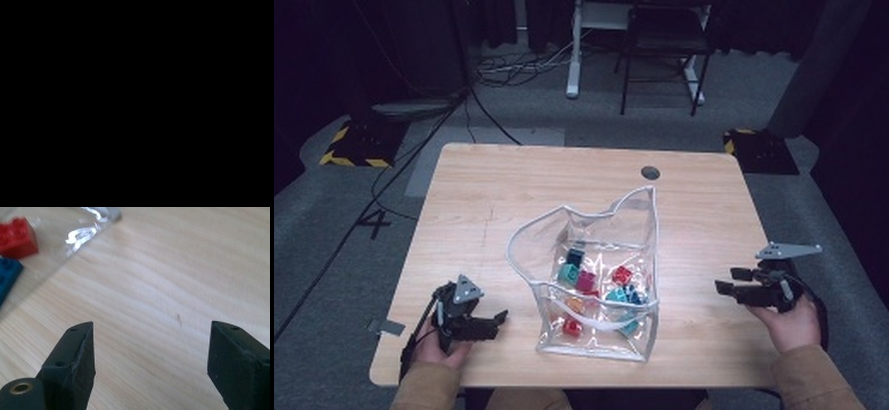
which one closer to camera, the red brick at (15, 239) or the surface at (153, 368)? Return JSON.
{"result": "surface at (153, 368)"}
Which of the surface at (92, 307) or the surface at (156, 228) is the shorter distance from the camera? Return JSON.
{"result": "surface at (92, 307)"}
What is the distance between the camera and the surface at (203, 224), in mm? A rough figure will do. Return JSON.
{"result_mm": 230}
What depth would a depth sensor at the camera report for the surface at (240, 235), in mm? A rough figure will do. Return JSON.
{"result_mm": 218}
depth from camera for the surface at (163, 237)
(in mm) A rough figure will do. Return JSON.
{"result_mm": 228}
